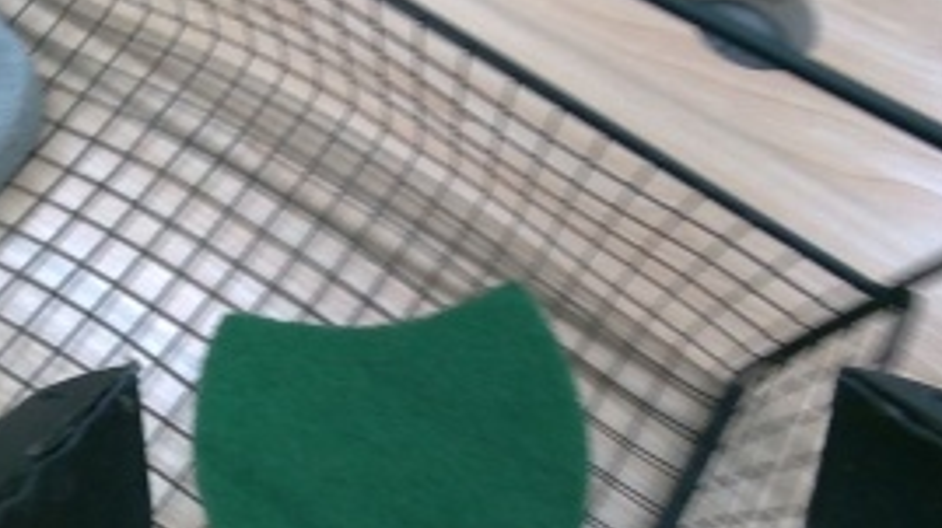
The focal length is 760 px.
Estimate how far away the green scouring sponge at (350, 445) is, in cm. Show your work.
Physical size ≈ 10.3 cm
Endpoints: (198, 469), (582, 411)
Apparent size = √((582 − 198)² + (469 − 411)²) = 388 px
Distance from the camera = focal length × physical size ÷ apparent size = 760 × 10.3 ÷ 388 = 20.2 cm
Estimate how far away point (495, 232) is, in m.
0.245
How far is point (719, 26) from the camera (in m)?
0.126
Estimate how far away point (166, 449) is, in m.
0.216
